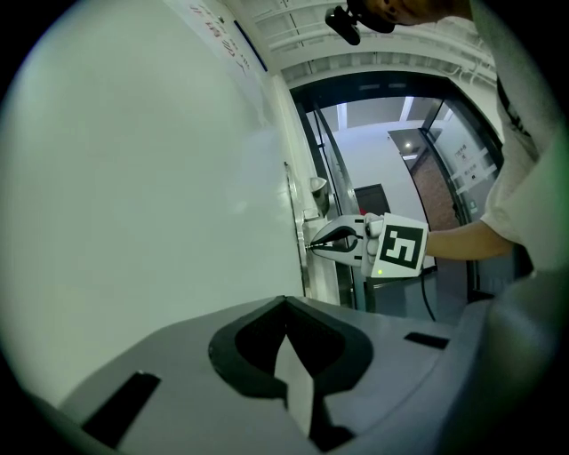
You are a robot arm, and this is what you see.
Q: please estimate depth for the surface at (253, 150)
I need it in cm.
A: 16.0cm.
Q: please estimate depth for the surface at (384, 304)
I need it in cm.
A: 203.5cm.
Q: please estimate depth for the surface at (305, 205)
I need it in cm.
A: 33.8cm.
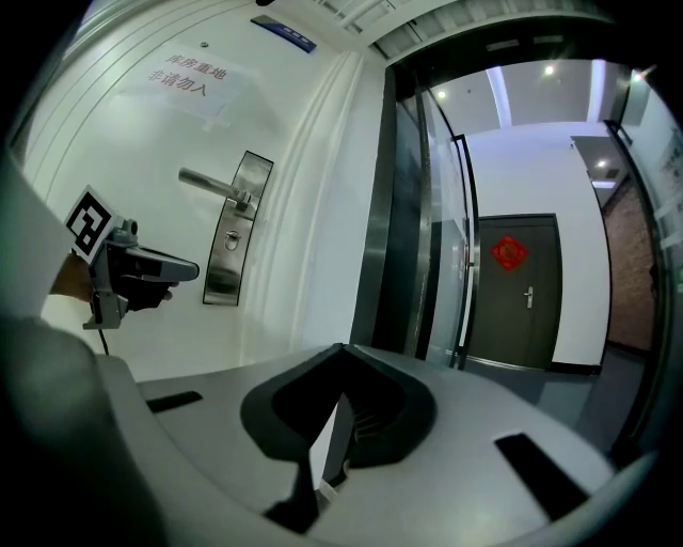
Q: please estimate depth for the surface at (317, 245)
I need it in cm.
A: 36.0cm.
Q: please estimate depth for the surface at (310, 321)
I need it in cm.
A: 35.4cm.
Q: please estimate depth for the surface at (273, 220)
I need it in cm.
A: 30.6cm.
